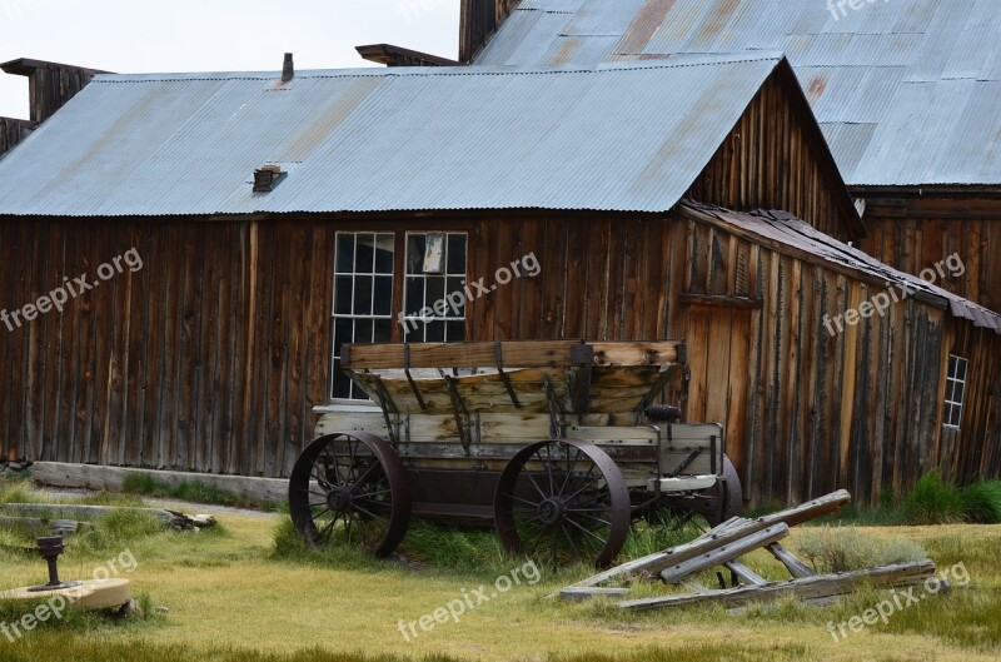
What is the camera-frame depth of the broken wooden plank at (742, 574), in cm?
1090.2
